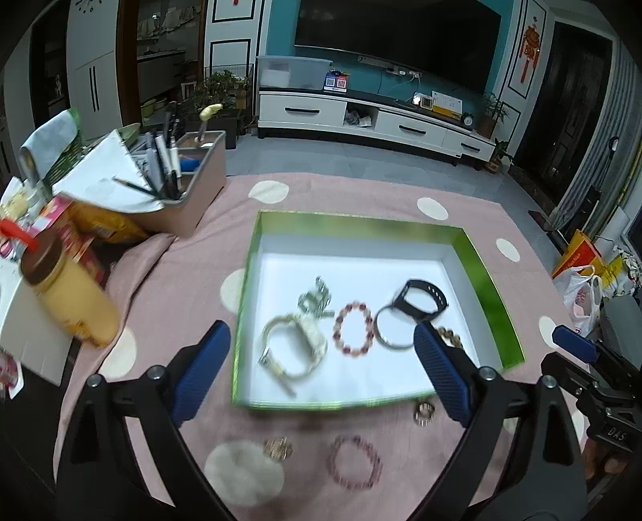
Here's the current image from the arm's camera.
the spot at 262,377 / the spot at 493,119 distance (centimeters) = 264.3
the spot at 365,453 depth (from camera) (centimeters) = 17.2
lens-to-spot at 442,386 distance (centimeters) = 7.5
